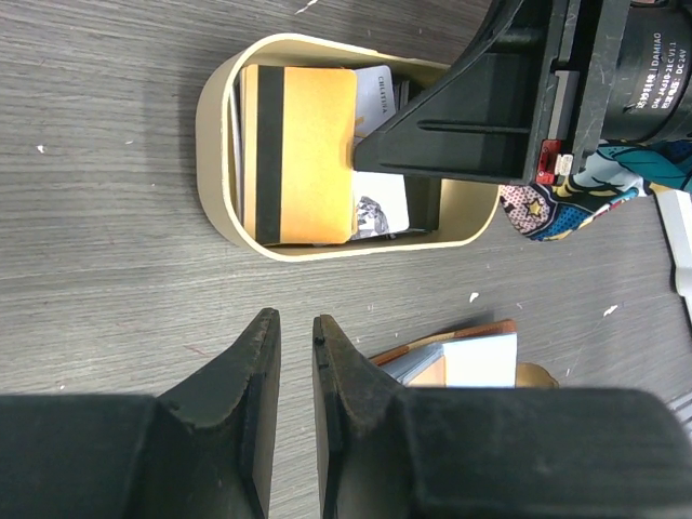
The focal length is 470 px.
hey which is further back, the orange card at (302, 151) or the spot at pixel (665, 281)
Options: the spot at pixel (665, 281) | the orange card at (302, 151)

the spot at pixel (665, 281)

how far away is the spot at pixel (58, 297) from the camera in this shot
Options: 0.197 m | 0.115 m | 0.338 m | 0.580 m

0.197 m

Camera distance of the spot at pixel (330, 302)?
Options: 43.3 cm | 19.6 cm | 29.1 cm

29.1 cm

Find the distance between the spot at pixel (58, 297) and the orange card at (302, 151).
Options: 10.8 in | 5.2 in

5.2 in

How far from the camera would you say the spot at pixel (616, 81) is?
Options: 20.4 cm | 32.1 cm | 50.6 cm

20.4 cm

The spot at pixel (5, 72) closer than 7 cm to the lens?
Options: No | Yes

No

